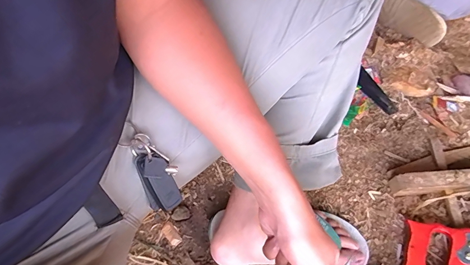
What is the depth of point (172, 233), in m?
0.574
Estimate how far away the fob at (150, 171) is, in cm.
36.5
